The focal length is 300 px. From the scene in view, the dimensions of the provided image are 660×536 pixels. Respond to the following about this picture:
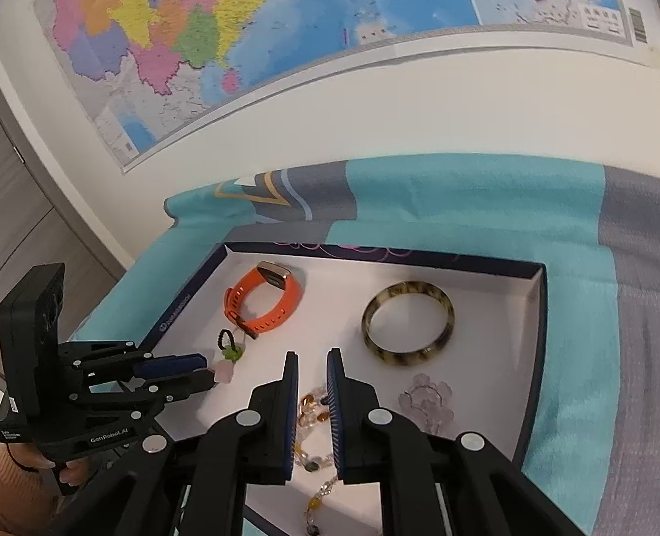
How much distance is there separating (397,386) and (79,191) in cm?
148.3

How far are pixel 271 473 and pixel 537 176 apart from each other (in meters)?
0.268

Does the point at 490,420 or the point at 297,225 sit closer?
the point at 490,420

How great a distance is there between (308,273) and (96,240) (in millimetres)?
1391

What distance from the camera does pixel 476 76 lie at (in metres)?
0.188

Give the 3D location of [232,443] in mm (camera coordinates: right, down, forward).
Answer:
(-22, 41, 59)

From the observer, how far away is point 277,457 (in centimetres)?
6.1

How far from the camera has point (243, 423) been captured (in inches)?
2.64

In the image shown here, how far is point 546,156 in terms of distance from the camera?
0.198 metres

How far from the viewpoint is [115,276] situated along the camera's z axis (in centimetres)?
121.6

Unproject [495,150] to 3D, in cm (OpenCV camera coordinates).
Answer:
(14.8, -10.5, 22.4)

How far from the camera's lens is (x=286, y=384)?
9.0 cm

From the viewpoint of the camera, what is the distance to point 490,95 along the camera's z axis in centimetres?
19.3

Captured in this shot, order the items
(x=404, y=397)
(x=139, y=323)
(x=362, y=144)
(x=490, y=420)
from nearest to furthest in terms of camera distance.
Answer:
(x=490, y=420) → (x=404, y=397) → (x=362, y=144) → (x=139, y=323)

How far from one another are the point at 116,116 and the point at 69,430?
0.610 meters

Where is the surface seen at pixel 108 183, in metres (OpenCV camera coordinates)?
(-0.680, -0.278, 0.729)

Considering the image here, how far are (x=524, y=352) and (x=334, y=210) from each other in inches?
10.14

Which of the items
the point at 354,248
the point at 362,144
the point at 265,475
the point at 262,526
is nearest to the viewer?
the point at 265,475

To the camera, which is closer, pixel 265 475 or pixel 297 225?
pixel 265 475

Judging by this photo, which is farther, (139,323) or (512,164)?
(139,323)

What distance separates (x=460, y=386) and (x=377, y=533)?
92mm

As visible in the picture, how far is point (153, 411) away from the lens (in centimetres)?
15.3

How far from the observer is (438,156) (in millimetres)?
253
